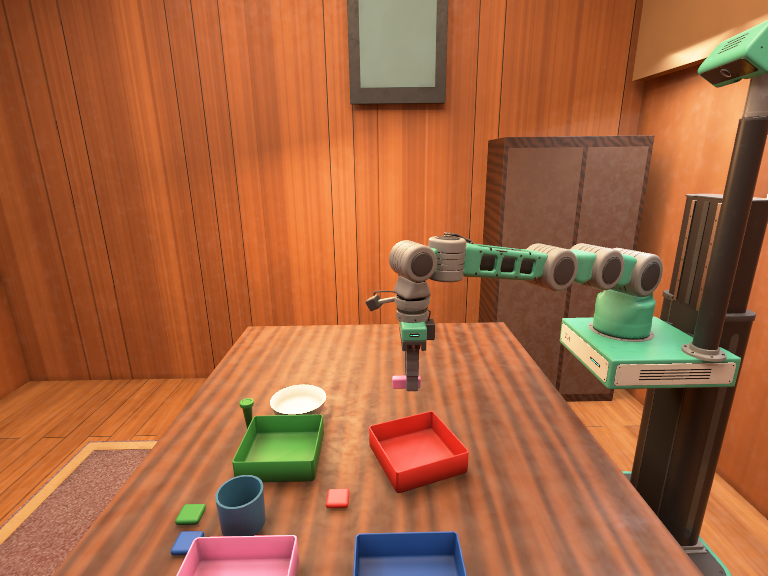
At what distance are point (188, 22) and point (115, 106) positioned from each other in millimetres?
623

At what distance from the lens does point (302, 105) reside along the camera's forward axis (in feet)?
7.861

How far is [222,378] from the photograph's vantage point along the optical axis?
125.1cm

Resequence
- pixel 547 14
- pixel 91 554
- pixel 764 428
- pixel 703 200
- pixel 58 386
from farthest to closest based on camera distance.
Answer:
pixel 58 386, pixel 547 14, pixel 764 428, pixel 703 200, pixel 91 554

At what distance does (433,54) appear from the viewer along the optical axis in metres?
2.284

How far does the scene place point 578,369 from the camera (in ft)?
8.113

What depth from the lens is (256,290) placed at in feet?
8.860

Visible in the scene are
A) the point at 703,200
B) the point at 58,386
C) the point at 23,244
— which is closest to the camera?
the point at 703,200

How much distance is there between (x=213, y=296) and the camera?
2.707 m

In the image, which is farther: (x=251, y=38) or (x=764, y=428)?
(x=251, y=38)

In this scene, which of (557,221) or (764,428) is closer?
(764,428)

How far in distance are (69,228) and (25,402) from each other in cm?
110.3

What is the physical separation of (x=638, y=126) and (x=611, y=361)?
6.703 feet

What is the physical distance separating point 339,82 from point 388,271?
44.26 inches

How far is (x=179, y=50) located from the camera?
230.8 cm

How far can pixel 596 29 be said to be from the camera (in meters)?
2.311

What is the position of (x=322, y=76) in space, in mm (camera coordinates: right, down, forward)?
(-342, -1176, 2355)

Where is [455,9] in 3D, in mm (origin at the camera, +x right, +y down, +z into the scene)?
(384, -1495, 2273)

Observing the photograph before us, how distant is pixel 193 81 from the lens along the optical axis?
2.352 metres

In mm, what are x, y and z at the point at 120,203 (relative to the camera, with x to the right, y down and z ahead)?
(-1576, -505, 2533)

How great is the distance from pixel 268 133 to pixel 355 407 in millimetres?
1892

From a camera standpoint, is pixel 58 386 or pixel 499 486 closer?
pixel 499 486

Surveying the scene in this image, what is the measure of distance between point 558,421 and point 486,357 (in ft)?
1.197
